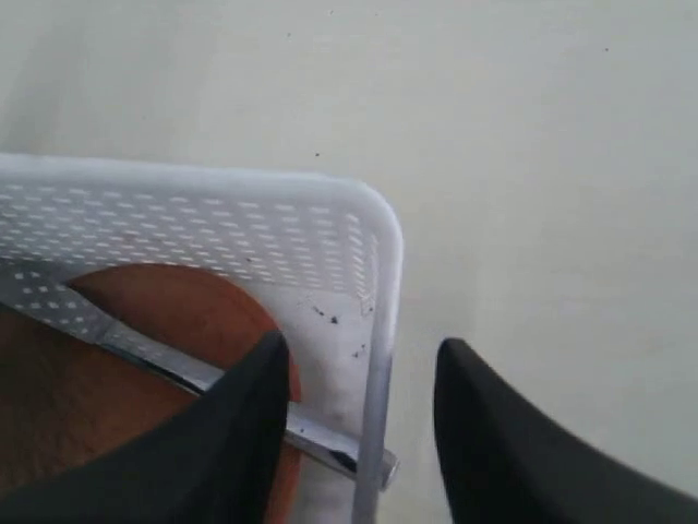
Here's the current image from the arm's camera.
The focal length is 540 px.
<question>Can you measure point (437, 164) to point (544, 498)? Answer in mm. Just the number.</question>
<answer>184</answer>
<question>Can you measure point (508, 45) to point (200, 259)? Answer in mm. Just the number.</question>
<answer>168</answer>
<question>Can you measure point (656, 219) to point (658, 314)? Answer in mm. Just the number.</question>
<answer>38</answer>
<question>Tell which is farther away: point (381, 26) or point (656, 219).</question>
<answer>point (381, 26)</answer>
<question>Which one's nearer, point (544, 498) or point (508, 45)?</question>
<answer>point (544, 498)</answer>
